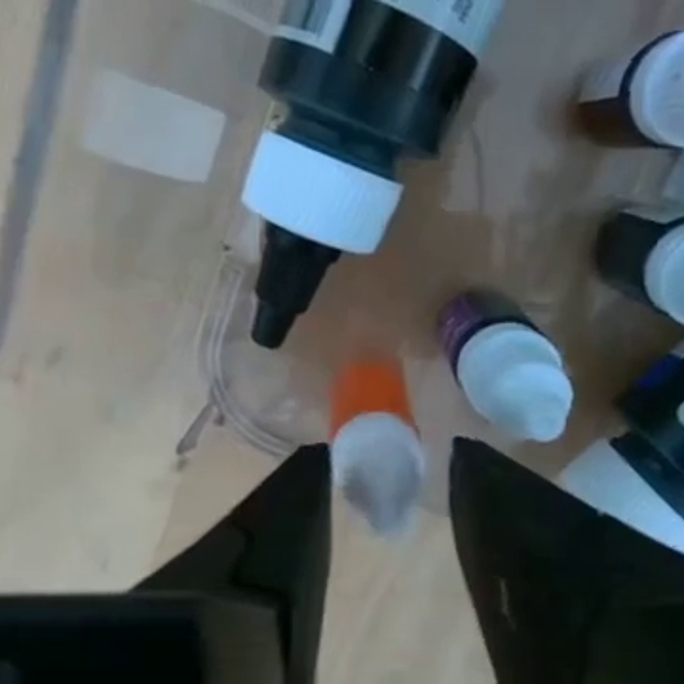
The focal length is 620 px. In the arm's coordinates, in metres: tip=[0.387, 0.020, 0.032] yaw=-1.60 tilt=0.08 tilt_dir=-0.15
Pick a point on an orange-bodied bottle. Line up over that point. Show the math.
Orange-bodied bottle: pixel (375, 436)
Spot straight below the gripper: (384, 455)
Error right in the image ≈ -0.002 m
Error up in the image ≈ 0.004 m
Image right, in the arm's axes = (cos(yaw), sin(yaw)) = (cos(-1.60), sin(-1.60)) = (-0.029, -1.000)
Image up, in the arm's axes = (-sin(yaw), cos(yaw)) = (1.000, -0.029)
Move = error right × image right + error up × image up = -0.002 × (-0.029, -1.000) + 0.004 × (1.000, -0.029) = (0.004, 0.002) m
Goal = tip + move = (0.387, 0.020) + (0.004, 0.002) = (0.391, 0.022) m
Distance to move = √(0.004² + 0.002²) = 0.004 m
Already lined up (within 0.02 m)? 0.004 < 0.02, so yes
